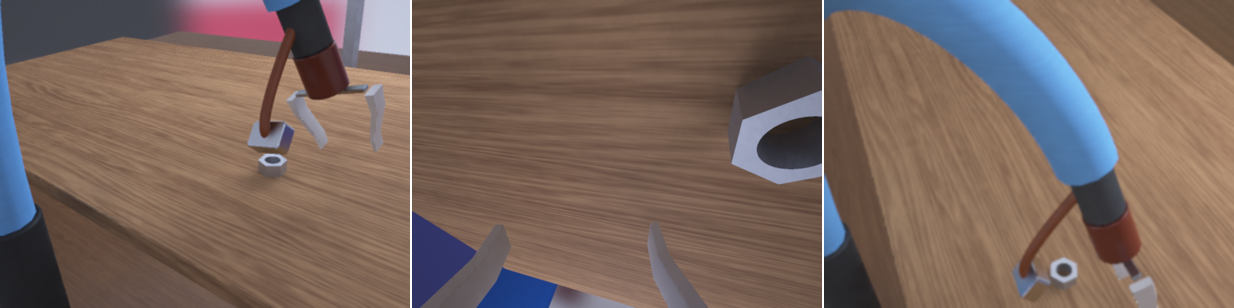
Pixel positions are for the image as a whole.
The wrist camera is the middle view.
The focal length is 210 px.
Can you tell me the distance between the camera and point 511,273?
6.474ft

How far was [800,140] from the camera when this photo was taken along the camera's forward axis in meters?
0.087

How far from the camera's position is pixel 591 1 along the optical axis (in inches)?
3.01

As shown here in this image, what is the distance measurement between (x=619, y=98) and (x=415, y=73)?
4.94 inches

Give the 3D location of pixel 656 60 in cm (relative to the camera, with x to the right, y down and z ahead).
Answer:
(1.6, -3.7, 8.6)

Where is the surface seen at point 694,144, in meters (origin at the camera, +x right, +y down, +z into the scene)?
(0.041, -0.005, 0.112)

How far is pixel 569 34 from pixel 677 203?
4.96 inches

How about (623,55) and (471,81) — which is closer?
(623,55)

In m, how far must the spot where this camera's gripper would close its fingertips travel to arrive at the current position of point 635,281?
0.282

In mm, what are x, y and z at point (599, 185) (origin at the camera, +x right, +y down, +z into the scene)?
(-14, 25, 166)

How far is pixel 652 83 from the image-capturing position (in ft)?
0.305

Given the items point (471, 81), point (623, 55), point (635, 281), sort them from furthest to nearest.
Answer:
point (635, 281) > point (471, 81) > point (623, 55)

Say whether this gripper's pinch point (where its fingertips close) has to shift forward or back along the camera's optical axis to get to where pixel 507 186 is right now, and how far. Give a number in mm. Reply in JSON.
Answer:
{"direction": "forward", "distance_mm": 80}

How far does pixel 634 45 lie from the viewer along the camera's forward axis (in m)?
0.084

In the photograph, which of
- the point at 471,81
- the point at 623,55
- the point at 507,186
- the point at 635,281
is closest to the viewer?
the point at 623,55

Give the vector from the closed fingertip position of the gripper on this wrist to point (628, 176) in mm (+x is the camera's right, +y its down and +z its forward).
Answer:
(31, -34, 16)

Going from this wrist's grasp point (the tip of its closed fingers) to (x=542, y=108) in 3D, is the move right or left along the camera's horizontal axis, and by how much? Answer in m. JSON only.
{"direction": "left", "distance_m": 0.019}

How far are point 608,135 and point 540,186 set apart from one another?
0.337 feet

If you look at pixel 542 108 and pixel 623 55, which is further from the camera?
pixel 542 108

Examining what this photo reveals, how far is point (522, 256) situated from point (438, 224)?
17.9 centimetres

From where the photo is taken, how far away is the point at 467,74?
117 millimetres

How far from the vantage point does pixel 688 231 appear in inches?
7.15

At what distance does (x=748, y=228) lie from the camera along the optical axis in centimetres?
15.5

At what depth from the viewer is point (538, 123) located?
13.1 cm

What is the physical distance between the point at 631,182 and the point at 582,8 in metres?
0.105

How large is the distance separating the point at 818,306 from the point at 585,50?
33.6cm

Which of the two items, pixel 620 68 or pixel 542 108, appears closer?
pixel 620 68
